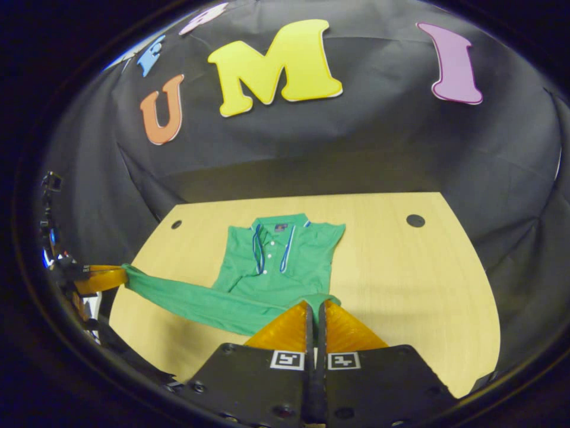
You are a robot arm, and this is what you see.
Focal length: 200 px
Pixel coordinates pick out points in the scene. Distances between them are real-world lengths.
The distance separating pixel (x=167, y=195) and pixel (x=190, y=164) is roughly 0.315 m.
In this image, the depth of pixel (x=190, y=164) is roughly 0.632 m.
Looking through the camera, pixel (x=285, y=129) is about 0.459 m away.
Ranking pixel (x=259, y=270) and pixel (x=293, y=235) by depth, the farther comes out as pixel (x=293, y=235).
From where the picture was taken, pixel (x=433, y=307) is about 0.241 m away.
